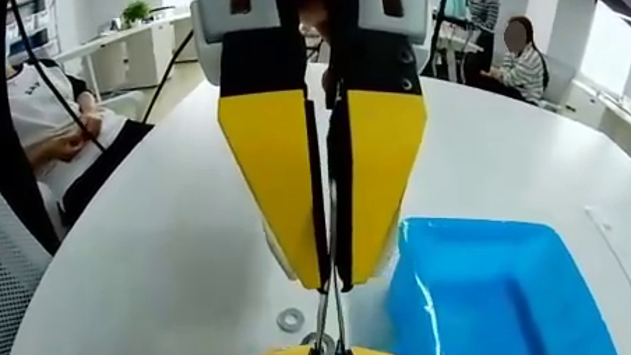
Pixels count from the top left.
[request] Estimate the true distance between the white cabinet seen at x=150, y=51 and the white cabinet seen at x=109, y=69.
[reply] about 620 mm
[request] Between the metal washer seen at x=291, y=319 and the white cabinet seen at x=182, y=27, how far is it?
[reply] about 4064 mm
